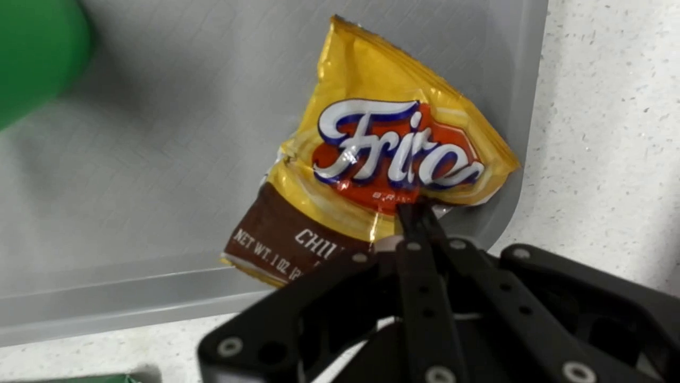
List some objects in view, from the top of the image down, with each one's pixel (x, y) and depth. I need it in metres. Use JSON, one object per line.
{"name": "green plastic cup", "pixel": [45, 45], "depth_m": 0.129}
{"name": "gray plastic tray", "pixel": [122, 195], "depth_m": 0.193}

